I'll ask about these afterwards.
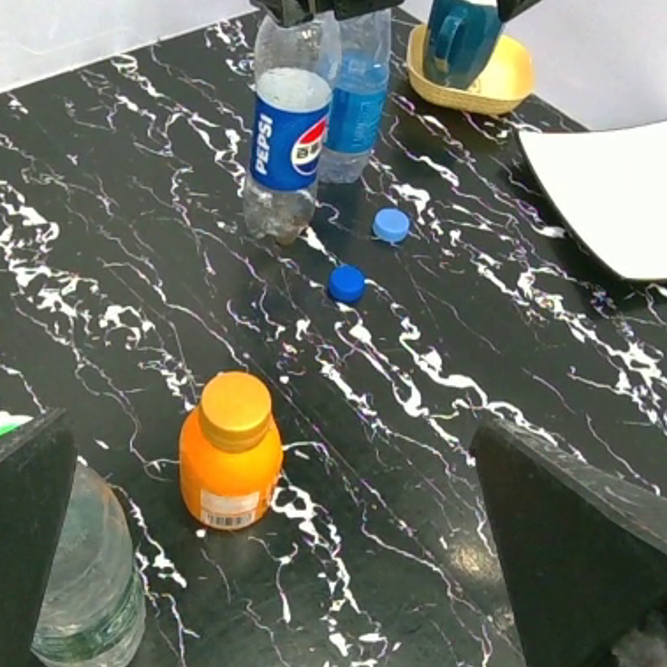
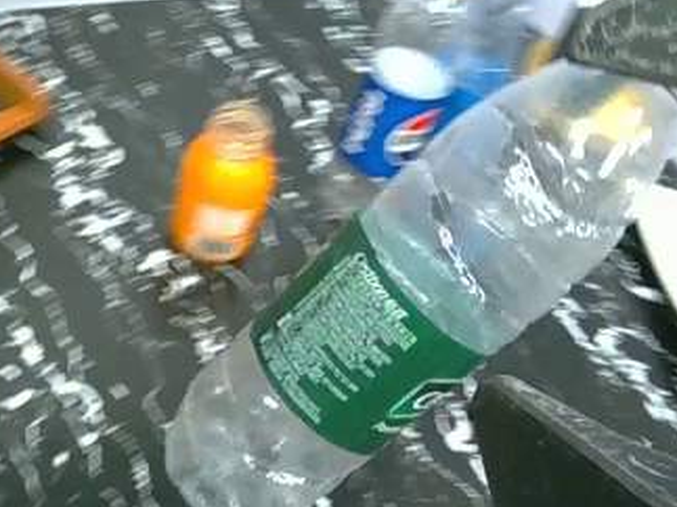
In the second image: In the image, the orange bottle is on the left.
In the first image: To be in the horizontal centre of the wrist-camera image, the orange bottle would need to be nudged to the right.
